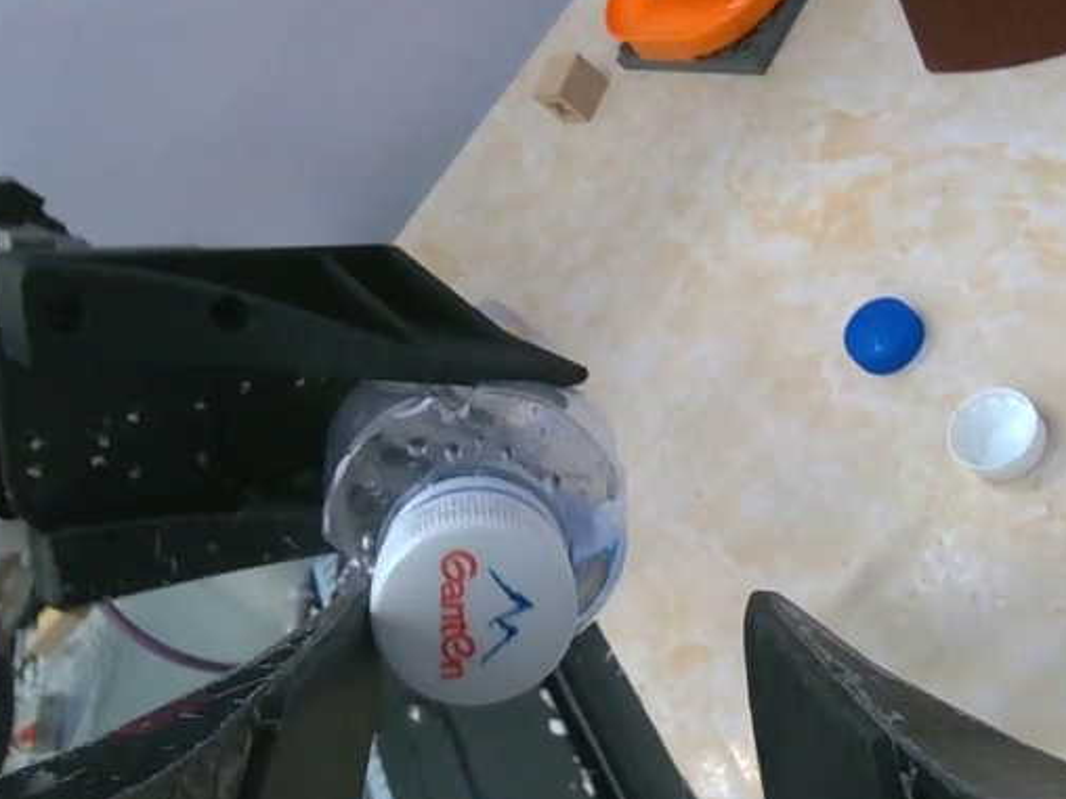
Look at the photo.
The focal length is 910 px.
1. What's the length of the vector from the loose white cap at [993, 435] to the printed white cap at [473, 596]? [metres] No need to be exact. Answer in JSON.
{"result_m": 0.25}
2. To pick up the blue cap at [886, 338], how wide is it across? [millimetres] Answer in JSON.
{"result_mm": 30}
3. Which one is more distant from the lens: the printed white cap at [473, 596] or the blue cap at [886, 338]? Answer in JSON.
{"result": "blue cap"}
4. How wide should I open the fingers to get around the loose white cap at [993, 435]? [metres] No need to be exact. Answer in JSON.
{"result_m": 0.03}
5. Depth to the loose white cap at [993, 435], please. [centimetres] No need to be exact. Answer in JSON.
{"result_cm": 33}
